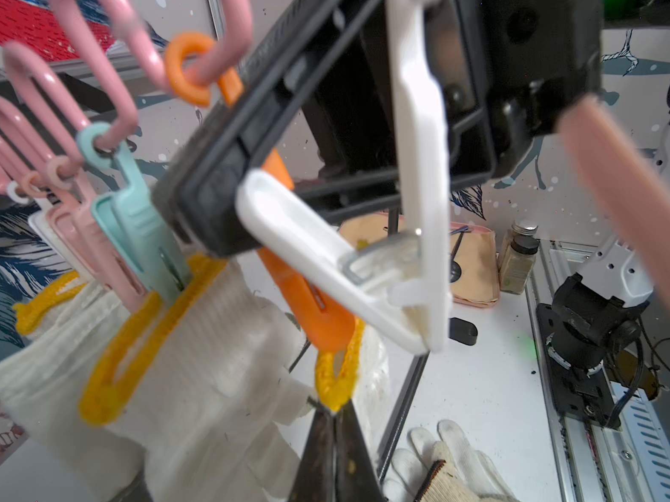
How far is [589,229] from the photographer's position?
65.4 centimetres

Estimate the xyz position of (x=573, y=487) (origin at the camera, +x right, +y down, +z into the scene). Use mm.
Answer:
(287, 266, 353)

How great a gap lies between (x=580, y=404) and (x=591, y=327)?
0.360ft

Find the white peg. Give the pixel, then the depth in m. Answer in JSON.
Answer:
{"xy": [322, 261], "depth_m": 0.057}

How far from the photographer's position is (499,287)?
1.934ft

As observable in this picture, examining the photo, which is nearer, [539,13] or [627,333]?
[539,13]

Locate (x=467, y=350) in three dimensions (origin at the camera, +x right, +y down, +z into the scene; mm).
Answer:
(224, 158, 492)

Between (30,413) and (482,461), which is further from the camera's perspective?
(482,461)

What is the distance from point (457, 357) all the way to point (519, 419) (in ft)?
0.351

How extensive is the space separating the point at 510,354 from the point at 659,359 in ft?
0.700

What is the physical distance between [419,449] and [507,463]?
108mm

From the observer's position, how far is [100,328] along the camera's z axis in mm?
115

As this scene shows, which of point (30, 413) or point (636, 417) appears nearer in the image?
point (30, 413)

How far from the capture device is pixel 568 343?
436mm

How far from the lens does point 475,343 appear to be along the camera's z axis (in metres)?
0.500

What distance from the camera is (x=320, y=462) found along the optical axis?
0.224 ft

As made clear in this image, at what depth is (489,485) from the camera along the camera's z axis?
13.47 inches

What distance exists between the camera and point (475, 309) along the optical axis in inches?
21.94
